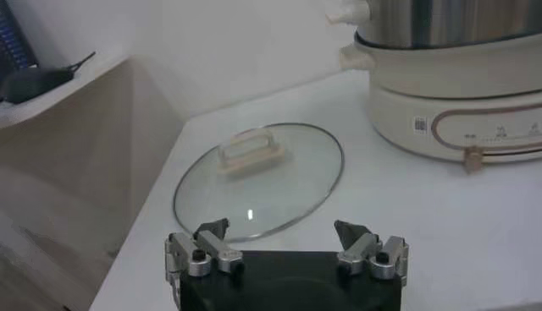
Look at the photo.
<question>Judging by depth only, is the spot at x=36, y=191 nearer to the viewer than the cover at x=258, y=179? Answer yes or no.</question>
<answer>no</answer>
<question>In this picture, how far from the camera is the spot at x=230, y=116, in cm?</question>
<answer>The spot at x=230, y=116 is at a depth of 67.0 centimetres.</answer>
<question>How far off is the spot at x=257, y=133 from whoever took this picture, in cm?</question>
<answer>From the viewpoint of this photo, the spot at x=257, y=133 is 42.3 centimetres away.</answer>
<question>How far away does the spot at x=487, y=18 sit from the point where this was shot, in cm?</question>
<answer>The camera sees the spot at x=487, y=18 at a depth of 23.6 centimetres.</answer>
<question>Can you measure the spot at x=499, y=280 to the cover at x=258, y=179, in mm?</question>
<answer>The Euclidean distance from the spot at x=499, y=280 to the cover at x=258, y=179 measures 295 millimetres.</answer>
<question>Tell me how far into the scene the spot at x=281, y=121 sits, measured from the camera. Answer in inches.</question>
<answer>The spot at x=281, y=121 sits 22.6 inches from the camera.</answer>
